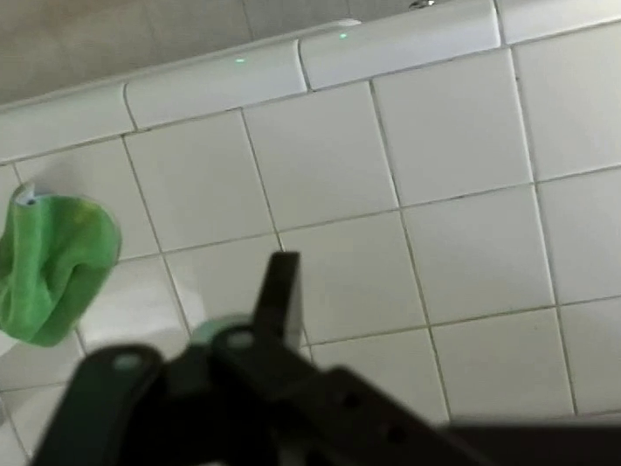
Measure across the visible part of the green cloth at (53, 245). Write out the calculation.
Real size ≈ 14.0 cm
Opposite edges: (4, 332), (81, 198)
Size in the image = sqrt((81 - 4)^2 + (332 - 198)^2) = 155 px
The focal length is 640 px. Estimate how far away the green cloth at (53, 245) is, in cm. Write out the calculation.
Distance from the camera = focal length * real size / size in the image = 640 * 14.0 / 155 = 57.8 cm
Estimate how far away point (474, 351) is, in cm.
57.1
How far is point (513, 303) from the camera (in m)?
0.55
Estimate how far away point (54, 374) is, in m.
0.64
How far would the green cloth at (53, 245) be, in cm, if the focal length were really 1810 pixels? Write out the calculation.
Distance from the camera = focal length * real size / size in the image = 1810 * 14.0 / 155 = 163.5 cm
